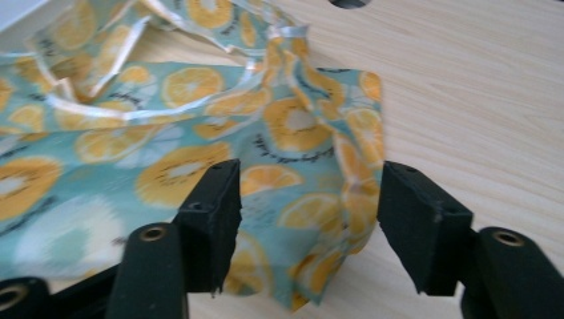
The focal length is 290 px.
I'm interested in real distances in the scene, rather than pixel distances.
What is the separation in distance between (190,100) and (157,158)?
0.07 metres

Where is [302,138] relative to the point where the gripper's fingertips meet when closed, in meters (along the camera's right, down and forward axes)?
(0.006, -0.021, 0.096)

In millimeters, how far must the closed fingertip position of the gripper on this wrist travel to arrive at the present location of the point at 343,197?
75

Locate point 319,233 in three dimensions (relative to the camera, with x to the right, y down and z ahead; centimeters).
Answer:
(2.2, 4.3, 17.0)

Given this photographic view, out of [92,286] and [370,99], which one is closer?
[92,286]

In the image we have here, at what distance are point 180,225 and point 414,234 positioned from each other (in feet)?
0.20

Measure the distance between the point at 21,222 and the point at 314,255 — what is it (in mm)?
179

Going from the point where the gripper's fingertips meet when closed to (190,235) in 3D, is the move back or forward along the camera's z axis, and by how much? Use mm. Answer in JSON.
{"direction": "back", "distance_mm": 42}

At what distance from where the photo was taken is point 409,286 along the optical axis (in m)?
0.17

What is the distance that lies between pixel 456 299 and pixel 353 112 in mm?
142

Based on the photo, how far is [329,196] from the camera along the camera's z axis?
0.18 meters

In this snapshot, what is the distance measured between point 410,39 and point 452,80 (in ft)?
0.20

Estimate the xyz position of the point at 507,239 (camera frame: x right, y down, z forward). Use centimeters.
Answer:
(5.1, 1.8, 6.5)

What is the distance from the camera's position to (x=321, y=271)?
16.4 cm

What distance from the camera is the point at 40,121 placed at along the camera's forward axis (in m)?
0.23

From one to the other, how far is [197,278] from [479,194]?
20.1 centimetres

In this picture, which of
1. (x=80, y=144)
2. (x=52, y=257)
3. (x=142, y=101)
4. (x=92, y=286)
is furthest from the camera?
(x=142, y=101)

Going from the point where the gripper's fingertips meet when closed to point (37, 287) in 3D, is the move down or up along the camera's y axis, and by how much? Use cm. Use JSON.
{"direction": "down", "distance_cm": 1.8}

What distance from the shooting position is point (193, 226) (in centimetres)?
7.0

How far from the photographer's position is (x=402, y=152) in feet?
0.71

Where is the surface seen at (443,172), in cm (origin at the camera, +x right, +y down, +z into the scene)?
(11.7, 0.9, 20.8)

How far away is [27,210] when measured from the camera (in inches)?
7.10

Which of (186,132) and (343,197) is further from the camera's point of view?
(186,132)

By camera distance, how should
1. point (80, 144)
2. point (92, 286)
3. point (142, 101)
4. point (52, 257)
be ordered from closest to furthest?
point (92, 286) → point (52, 257) → point (80, 144) → point (142, 101)

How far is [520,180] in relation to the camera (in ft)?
0.66

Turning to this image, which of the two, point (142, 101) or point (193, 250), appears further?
point (142, 101)

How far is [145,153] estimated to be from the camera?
202 mm
